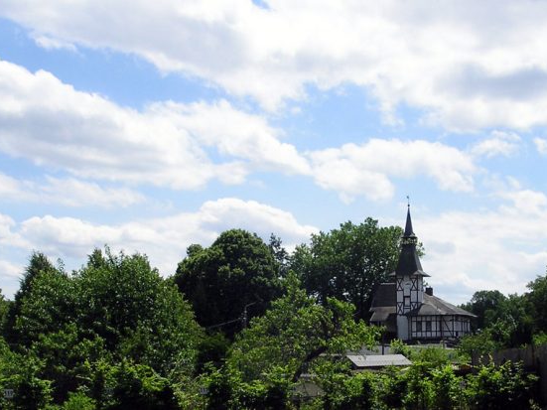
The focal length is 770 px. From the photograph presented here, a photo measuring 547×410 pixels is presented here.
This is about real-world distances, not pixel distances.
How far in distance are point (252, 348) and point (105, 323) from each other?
235 inches

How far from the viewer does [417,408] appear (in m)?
21.7

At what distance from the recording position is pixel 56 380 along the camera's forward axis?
2838 centimetres

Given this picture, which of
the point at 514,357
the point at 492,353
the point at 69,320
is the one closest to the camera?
the point at 514,357

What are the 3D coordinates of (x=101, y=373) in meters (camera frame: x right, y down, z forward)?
(-5.39, 5.30, 24.38)

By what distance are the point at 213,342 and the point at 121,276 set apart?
6.84 m

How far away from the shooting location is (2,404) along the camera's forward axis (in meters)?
25.0

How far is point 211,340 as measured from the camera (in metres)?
37.4

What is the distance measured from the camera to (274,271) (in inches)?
2660

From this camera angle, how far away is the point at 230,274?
6401 cm

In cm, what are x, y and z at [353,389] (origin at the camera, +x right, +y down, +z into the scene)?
(237, 544, 2274)

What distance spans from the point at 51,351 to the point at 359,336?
11522mm

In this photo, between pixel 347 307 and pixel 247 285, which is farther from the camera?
pixel 247 285

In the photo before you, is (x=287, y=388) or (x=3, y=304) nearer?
(x=287, y=388)

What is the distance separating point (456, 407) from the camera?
21.0 meters

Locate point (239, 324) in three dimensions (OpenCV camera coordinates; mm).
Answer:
(-2785, 9839, 63870)

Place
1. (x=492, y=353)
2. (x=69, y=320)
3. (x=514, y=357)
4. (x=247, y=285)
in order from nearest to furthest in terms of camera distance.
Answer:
(x=514, y=357), (x=492, y=353), (x=69, y=320), (x=247, y=285)

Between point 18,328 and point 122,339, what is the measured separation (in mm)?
4472

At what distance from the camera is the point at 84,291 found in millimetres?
32203

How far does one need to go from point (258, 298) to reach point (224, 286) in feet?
9.93

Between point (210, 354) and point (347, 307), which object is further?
point (210, 354)

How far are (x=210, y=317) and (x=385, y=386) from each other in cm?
4243

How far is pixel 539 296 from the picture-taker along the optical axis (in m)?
49.7
